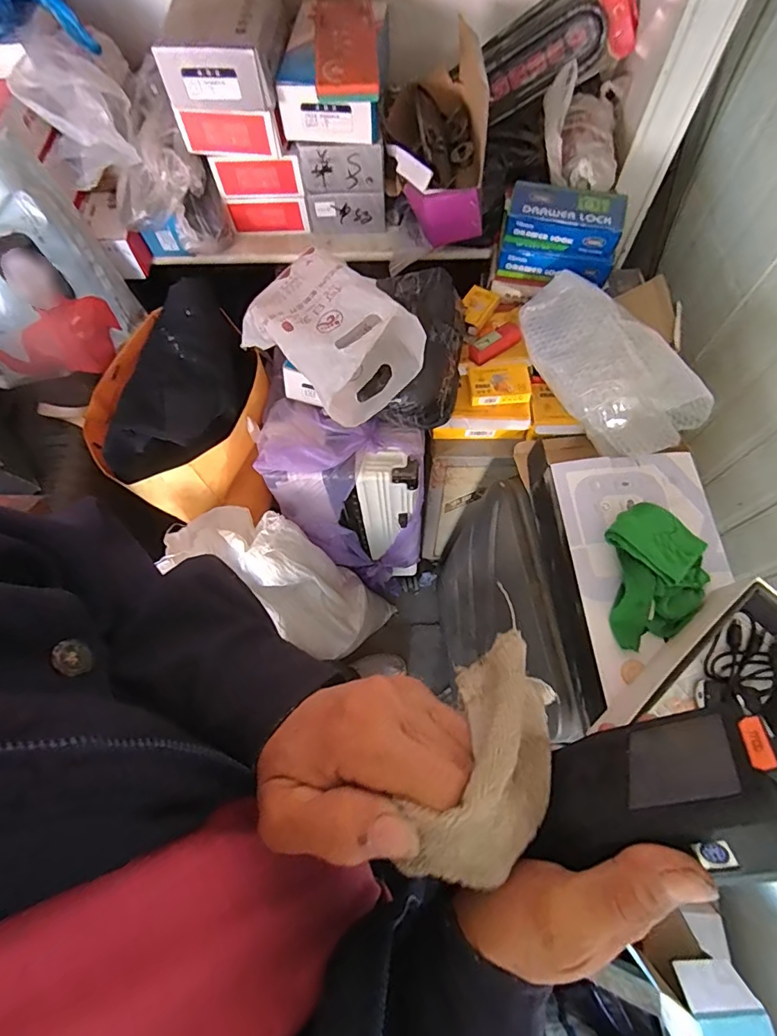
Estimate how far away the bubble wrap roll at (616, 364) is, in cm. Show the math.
Endpoints: (539, 290), (678, 446)
Real size ≈ 29.5 cm
Size in the image = √((678 - 539)² + (446 - 290)²) = 209 px
Focal length ≈ 490 px
Distance from the camera = focal length · real size / size in the image = 490 · 29.5 / 209 = 69.2 cm
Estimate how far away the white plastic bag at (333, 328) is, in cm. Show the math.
Endpoints: (270, 283), (402, 390)
Real size ≈ 24.2 cm
Size in the image = √((402 - 270)² + (390 - 283)²) = 170 px
Distance from the camera = focal length · real size / size in the image = 490 · 24.2 / 170 = 69.8 cm
